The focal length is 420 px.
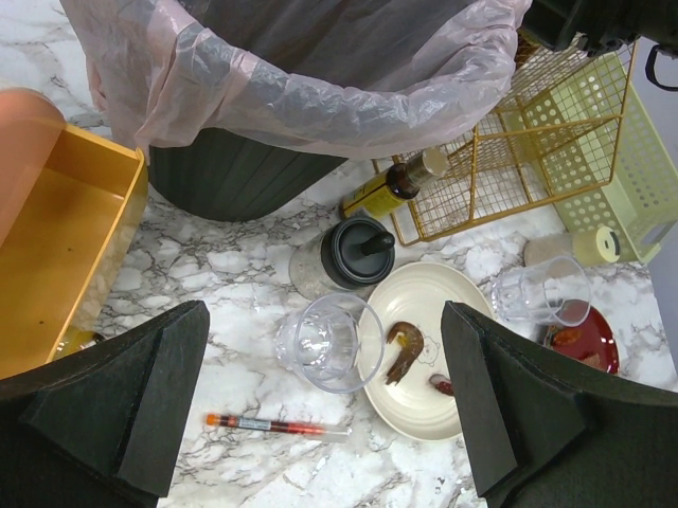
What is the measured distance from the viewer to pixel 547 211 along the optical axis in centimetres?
63.8

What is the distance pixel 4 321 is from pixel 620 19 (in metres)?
0.46

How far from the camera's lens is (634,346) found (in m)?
0.67

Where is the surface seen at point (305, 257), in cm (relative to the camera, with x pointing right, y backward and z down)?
(-3.5, -39.6, -0.1)

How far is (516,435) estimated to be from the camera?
87 millimetres

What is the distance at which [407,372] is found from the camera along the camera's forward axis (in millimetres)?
464

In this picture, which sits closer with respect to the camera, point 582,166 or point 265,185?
point 265,185

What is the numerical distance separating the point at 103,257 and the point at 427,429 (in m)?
0.38

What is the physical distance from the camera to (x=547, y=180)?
0.59 metres

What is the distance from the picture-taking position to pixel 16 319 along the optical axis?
9.87 inches

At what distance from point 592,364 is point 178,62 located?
64.8 cm

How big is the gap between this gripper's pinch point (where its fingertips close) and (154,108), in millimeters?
125

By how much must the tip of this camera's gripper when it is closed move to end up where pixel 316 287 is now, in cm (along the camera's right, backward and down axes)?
(-1.8, -24.9, 0.8)

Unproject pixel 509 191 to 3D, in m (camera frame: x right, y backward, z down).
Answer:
(0.245, -0.609, -0.100)

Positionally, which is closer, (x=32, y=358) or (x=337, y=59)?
(x=32, y=358)

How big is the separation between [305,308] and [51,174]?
0.24 meters

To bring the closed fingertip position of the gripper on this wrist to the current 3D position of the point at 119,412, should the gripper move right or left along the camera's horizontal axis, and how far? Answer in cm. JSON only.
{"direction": "left", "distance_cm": 4.2}

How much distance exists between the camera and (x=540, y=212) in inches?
24.86

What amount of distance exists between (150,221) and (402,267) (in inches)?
10.33

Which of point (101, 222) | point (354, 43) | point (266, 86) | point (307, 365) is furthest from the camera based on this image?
point (307, 365)

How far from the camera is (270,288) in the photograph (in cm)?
42.7

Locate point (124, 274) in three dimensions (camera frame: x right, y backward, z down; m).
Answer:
(-0.196, -0.371, 0.014)

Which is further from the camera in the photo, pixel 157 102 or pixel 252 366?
pixel 252 366

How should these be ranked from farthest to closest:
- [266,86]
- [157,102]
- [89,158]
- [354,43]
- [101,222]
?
1. [354,43]
2. [101,222]
3. [89,158]
4. [157,102]
5. [266,86]

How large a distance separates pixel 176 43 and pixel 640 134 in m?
0.77

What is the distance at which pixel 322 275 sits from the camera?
37.1cm

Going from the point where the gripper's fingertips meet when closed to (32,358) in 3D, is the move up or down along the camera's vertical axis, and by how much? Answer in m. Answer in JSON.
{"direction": "down", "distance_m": 0.042}
